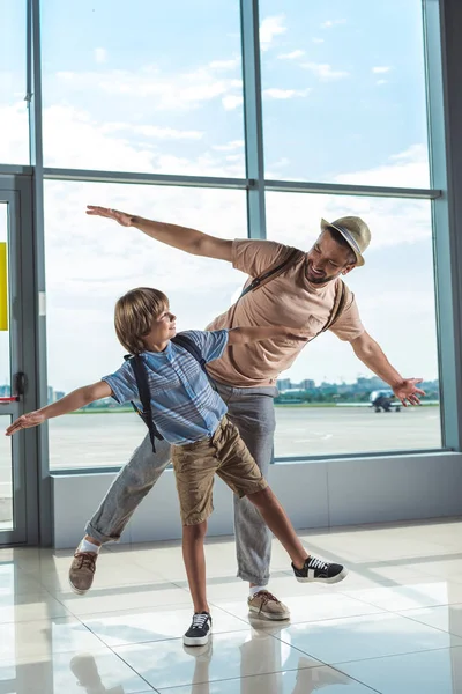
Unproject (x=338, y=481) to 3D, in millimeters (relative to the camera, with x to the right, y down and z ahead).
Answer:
(653, 814, 5367)

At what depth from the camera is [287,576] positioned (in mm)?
3875

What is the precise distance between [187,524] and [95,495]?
6.66 feet

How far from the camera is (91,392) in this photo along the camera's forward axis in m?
2.64

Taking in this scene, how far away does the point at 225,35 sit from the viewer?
5551 millimetres

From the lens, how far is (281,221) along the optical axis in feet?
18.3

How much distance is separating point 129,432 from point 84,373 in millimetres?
445

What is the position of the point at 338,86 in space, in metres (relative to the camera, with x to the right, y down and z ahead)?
(0.71, -1.70, 5.80)

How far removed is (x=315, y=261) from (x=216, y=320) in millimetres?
489

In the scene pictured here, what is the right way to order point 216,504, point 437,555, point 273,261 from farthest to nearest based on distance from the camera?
point 216,504
point 437,555
point 273,261

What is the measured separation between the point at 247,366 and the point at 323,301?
0.36 metres

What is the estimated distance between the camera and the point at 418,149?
5.98 m

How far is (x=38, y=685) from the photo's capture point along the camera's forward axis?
2.47 metres

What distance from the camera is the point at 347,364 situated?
575 cm

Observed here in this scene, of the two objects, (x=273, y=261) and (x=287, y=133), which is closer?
(x=273, y=261)

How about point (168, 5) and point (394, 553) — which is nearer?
point (394, 553)

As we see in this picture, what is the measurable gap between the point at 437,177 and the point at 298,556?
144 inches

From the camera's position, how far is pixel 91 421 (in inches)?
204

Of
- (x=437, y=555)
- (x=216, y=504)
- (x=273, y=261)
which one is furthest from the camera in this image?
(x=216, y=504)

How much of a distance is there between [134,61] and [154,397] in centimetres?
319

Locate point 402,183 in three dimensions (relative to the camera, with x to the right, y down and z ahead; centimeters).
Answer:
(114, -109, 592)

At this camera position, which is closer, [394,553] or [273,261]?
[273,261]

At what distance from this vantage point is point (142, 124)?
17.5ft
